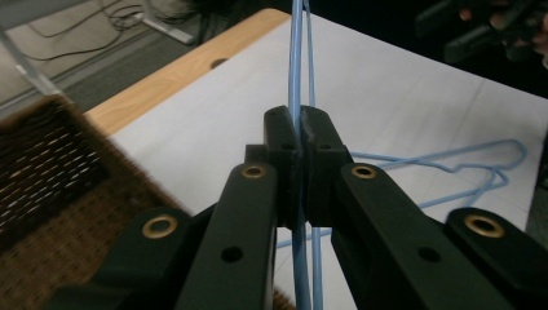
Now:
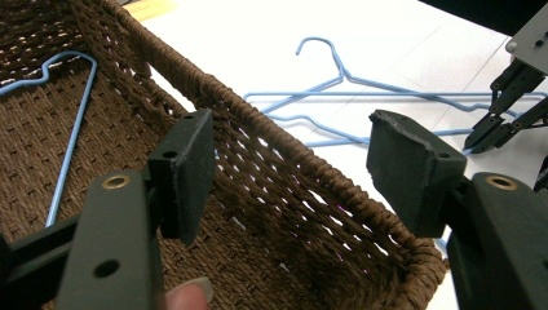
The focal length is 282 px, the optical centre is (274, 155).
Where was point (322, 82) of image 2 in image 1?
hidden
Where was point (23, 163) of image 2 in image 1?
hidden
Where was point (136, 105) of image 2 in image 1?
hidden
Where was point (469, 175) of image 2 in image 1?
hidden
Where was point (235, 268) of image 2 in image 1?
out of view
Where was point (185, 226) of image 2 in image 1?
on the gripper
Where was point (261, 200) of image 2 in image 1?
out of view
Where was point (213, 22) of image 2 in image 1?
[209, 106]
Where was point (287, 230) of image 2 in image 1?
out of view
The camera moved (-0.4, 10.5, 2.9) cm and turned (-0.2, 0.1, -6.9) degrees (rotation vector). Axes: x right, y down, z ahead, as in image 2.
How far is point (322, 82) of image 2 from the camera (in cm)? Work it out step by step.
Match in image 1: hidden, so can't triangulate
Estimated depth ≈ 35.3 cm
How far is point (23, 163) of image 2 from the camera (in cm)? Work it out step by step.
Match in image 1: hidden, so can't triangulate
Estimated depth ≈ 23.9 cm
